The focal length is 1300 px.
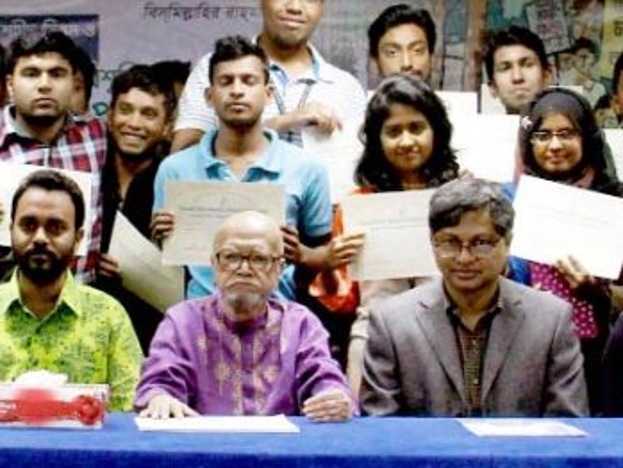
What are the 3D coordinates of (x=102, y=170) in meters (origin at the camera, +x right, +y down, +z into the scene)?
(-0.75, -0.23, 4.67)

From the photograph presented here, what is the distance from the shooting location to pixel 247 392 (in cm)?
347

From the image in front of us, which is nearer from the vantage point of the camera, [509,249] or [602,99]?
[509,249]

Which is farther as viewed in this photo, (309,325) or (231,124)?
(231,124)

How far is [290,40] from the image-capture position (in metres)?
4.98

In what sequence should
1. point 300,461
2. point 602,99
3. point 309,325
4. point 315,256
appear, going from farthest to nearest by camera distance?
point 602,99, point 315,256, point 309,325, point 300,461

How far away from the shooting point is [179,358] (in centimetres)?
343

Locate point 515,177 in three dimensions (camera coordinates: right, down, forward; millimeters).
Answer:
(713, -197, 4597)

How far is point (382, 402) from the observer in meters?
3.45

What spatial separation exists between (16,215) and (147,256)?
64 centimetres

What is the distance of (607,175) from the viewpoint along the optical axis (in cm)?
426

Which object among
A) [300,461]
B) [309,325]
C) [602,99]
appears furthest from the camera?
[602,99]

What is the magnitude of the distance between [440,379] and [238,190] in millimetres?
910

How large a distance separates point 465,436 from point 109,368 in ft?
4.17

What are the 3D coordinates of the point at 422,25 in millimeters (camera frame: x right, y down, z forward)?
(447, -842, 5298)

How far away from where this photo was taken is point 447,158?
4.26m

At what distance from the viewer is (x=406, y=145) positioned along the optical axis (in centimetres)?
420

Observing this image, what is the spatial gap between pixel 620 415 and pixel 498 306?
49 centimetres

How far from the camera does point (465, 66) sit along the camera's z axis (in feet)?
24.7

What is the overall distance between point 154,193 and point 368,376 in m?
1.30

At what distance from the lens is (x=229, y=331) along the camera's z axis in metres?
3.51

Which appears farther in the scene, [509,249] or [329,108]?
[329,108]

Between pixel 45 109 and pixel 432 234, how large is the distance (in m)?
1.66
